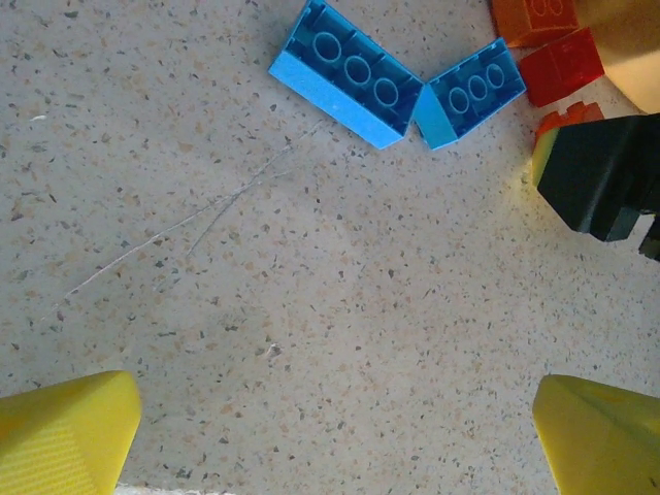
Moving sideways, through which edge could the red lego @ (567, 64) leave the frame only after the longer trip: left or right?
Left.
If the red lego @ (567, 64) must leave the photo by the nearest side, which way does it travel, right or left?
Right.
